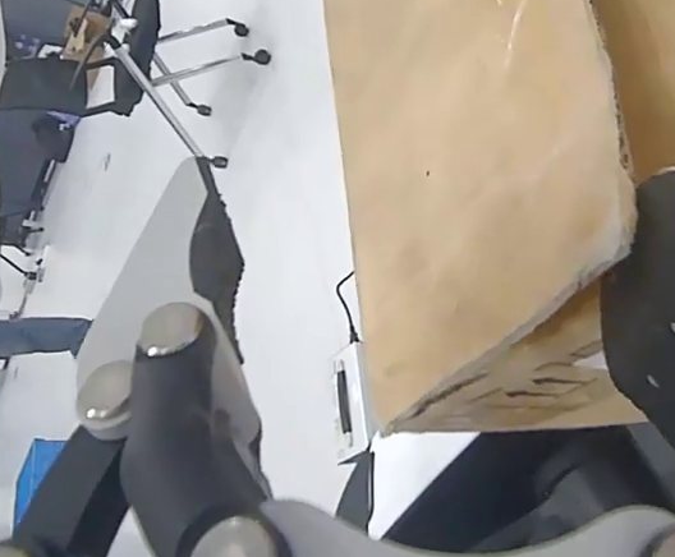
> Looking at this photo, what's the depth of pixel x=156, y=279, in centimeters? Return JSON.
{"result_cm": 10.2}
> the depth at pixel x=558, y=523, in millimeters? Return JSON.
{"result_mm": 736}
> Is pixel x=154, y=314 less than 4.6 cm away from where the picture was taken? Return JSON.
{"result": false}
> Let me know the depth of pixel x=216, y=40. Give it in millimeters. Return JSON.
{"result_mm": 2965}
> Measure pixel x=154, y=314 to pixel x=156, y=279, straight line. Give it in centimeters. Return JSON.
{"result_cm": 1.0}
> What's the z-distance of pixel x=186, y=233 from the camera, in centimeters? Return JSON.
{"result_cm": 10.8}
